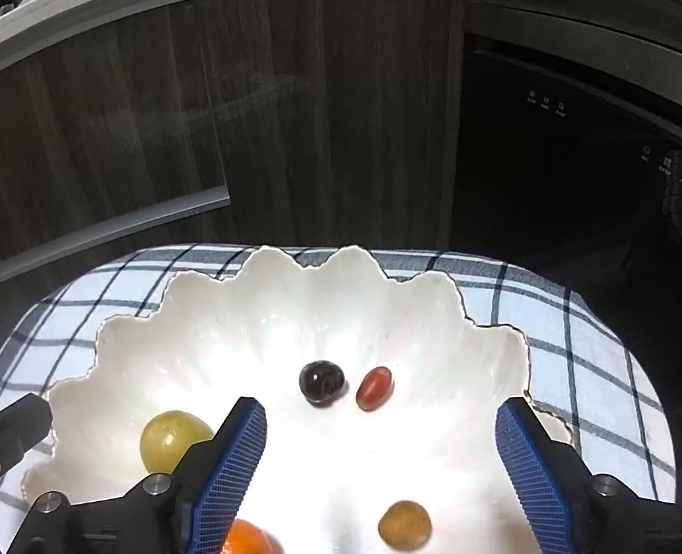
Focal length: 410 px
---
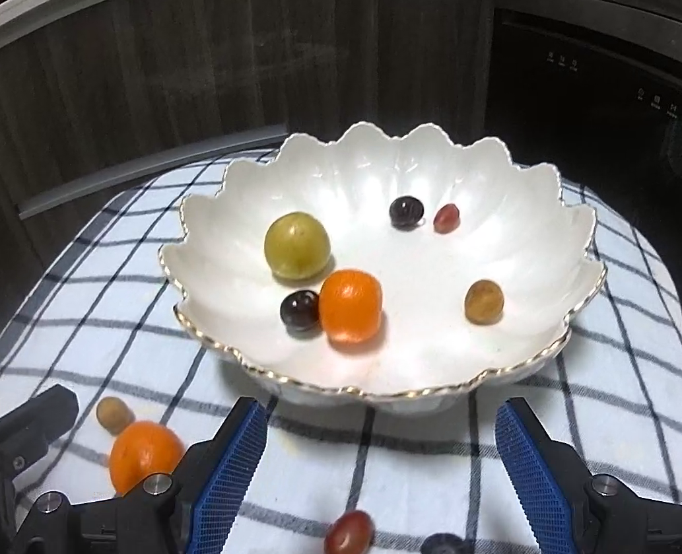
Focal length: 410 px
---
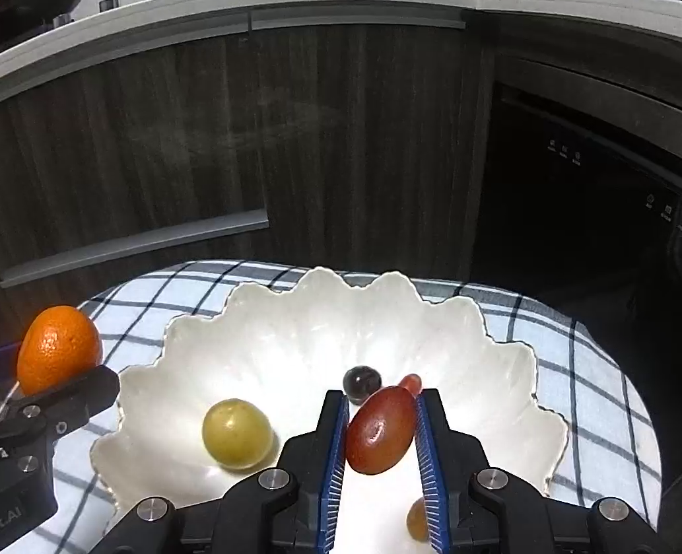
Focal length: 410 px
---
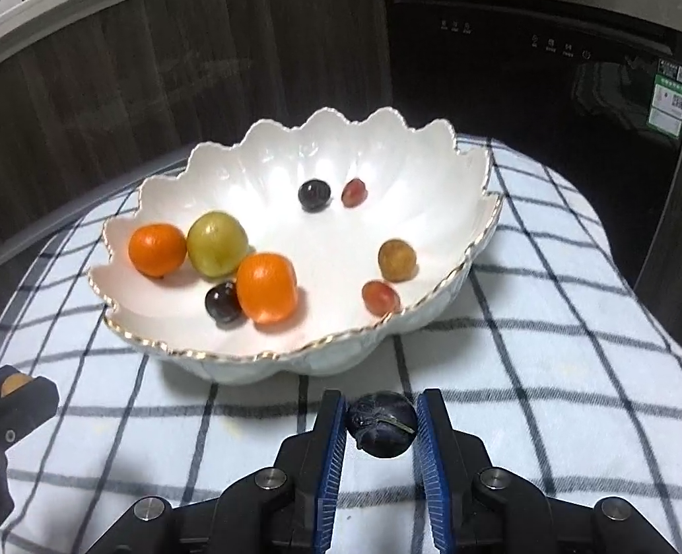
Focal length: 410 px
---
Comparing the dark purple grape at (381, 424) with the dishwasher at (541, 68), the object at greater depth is the dishwasher.
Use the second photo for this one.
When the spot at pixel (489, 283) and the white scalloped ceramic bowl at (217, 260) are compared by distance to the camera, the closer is the spot at pixel (489, 283).
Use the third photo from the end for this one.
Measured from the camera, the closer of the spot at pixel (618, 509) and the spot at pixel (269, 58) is the spot at pixel (618, 509).
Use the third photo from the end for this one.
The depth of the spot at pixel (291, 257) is 28 cm.
